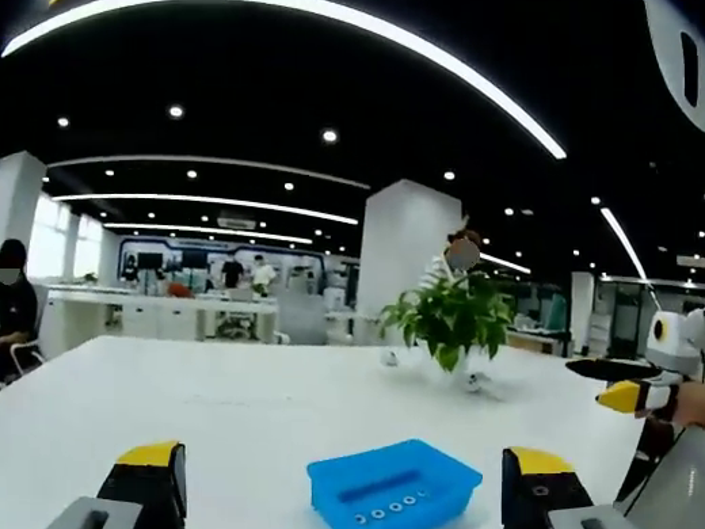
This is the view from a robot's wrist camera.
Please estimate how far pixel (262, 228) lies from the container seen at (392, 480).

About 5.25 m.

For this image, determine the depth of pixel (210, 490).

About 0.22 m.

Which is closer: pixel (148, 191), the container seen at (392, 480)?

The container seen at (392, 480).

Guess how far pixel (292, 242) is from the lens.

About 5.28 m.

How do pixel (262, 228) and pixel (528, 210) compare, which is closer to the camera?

Pixel (528, 210).

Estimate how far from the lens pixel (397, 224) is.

About 3.26 m.

